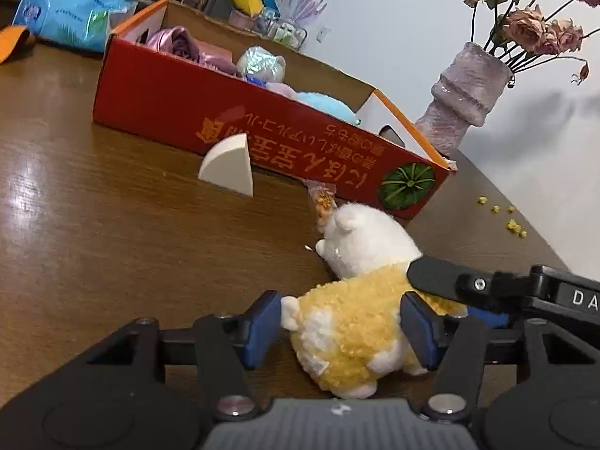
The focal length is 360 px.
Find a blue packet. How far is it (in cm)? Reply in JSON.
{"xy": [77, 13], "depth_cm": 25.8}
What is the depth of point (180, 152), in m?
0.258
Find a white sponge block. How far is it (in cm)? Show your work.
Position in the image: (224, 166)
Endpoints: (224, 188), (242, 133)
Size in pixels = sqrt((242 - 224)**2 + (188 - 133)**2) = 58 px
True size ~ 4.2 cm
Distance from the camera = focal length * true size / size in pixels = 360 * 4.2 / 58 = 26.1 cm
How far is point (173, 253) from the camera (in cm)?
18.4
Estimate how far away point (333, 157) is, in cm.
30.4
